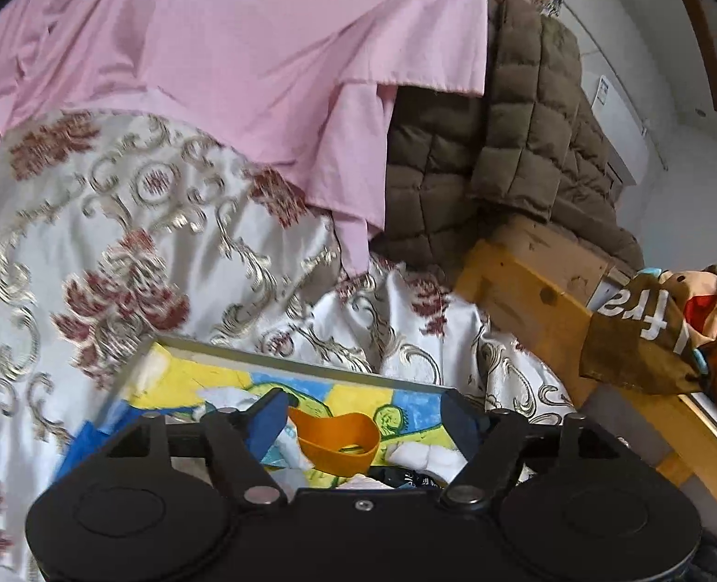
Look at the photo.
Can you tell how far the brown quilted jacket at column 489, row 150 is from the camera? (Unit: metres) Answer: roughly 0.494 m
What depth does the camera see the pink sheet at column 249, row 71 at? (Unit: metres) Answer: roughly 0.655 m
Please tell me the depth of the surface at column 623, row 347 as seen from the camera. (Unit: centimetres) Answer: roughly 32.9 cm
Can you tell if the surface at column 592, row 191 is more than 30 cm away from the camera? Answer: yes
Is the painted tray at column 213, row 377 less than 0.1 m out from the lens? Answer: no
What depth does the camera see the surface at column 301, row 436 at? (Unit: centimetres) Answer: roughly 27.3 cm
